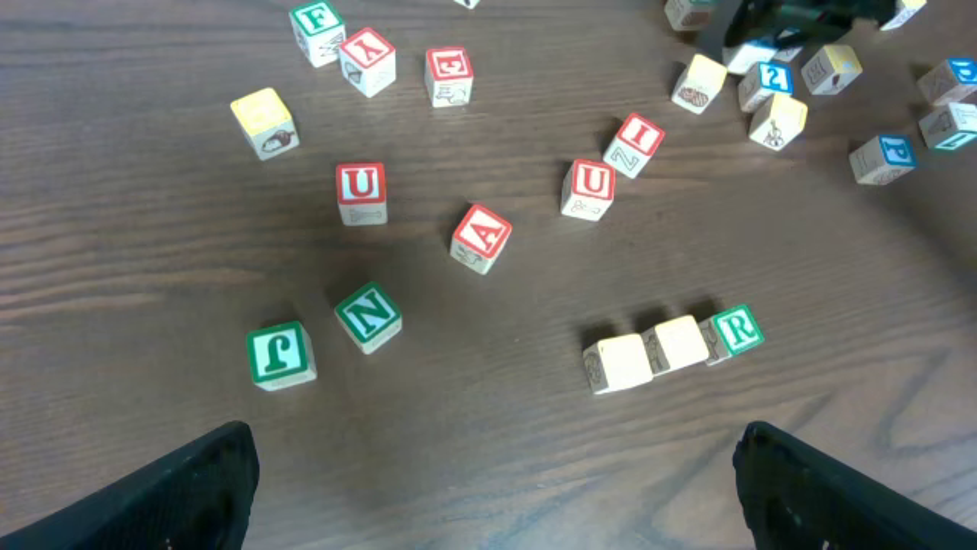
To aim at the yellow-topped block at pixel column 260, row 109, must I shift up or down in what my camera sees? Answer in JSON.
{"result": "up"}
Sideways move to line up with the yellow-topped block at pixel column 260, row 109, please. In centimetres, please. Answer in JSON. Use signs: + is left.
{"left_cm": 15.2}
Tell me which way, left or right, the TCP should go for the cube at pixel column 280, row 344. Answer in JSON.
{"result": "left"}
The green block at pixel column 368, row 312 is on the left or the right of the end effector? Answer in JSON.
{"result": "left"}
